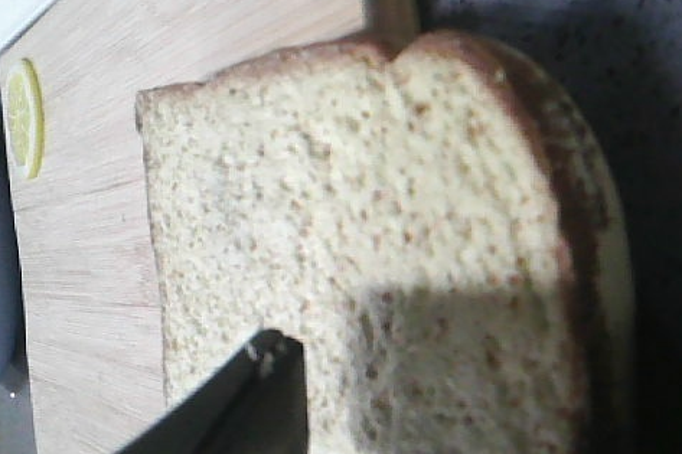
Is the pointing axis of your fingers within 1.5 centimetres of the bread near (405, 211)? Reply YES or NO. NO.
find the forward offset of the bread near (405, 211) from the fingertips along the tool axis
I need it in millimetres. 15 millimetres.
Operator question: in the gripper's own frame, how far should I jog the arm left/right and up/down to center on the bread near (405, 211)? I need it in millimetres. Left: 10 millimetres / up: 24 millimetres.
